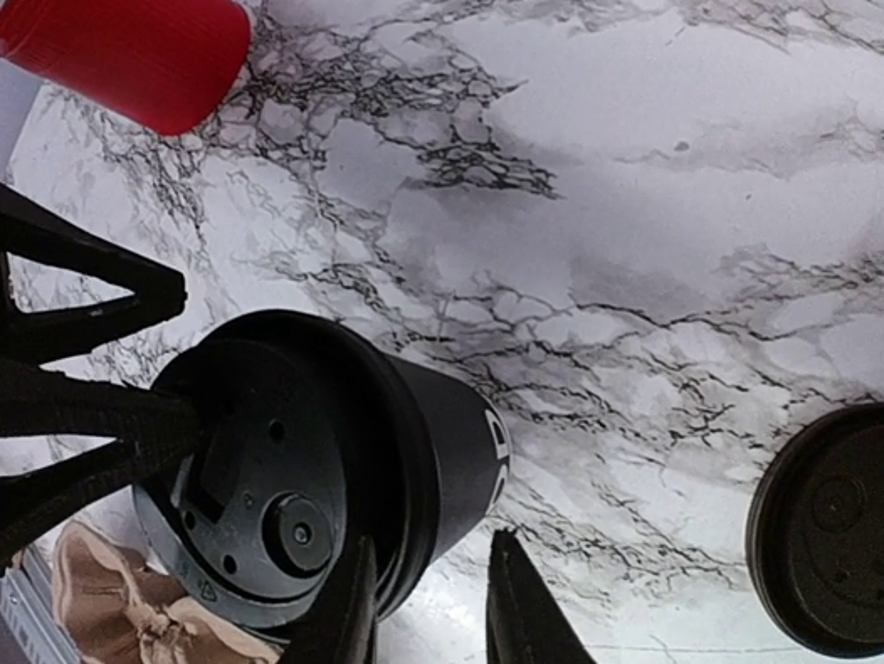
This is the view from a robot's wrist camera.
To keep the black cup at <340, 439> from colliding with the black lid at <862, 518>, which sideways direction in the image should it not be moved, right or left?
Right
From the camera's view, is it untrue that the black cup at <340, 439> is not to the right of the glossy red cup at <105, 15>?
Yes
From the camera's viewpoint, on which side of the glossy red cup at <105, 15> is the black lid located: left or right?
Right
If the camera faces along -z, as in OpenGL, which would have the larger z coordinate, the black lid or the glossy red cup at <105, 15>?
The black lid
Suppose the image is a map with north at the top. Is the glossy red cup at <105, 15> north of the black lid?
Yes
